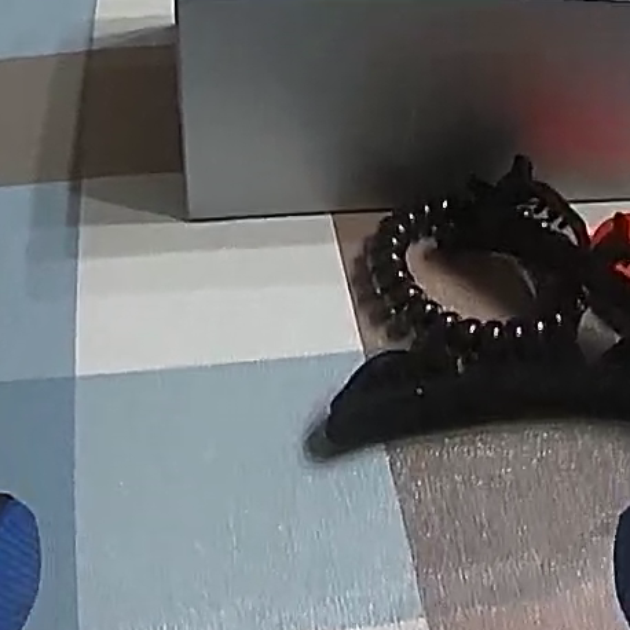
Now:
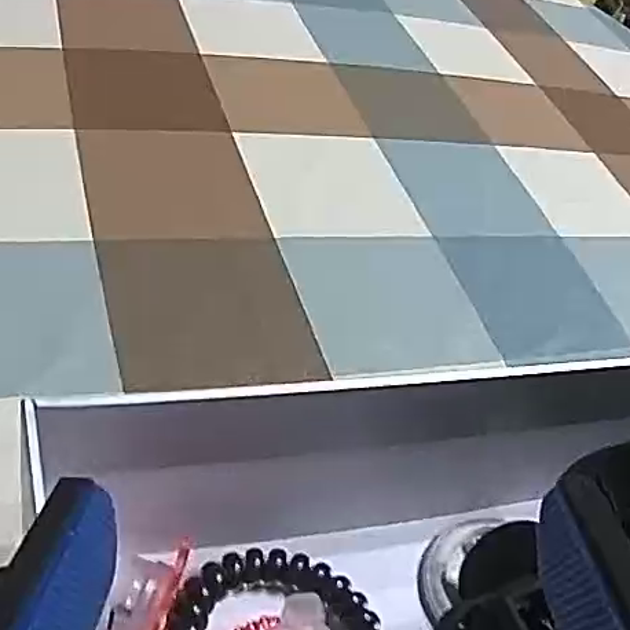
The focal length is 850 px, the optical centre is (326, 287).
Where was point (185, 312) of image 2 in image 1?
out of view
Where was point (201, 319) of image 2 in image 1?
out of view
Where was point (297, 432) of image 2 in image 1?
out of view
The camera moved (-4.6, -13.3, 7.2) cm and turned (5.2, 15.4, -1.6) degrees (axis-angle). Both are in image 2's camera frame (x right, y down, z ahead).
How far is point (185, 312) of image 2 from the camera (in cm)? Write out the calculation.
Match in image 1: out of view, so can't triangulate
Estimated depth: about 25.8 cm
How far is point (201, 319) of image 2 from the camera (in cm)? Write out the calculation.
Match in image 1: out of view, so can't triangulate
Estimated depth: about 25.9 cm
